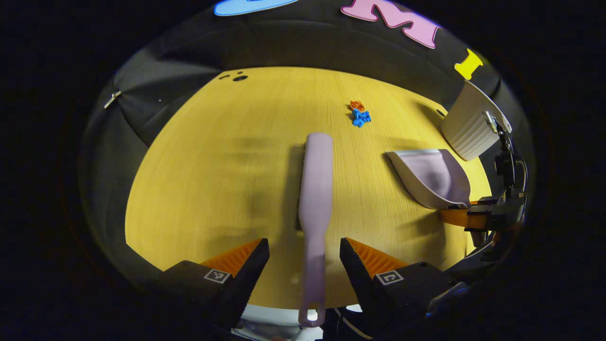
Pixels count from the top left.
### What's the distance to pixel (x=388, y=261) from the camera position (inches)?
3.2 in

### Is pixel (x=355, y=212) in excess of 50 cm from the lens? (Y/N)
N

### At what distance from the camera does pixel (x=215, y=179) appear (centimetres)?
20.7 cm

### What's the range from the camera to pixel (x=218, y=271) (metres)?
0.063 m

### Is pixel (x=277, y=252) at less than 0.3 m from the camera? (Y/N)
Y

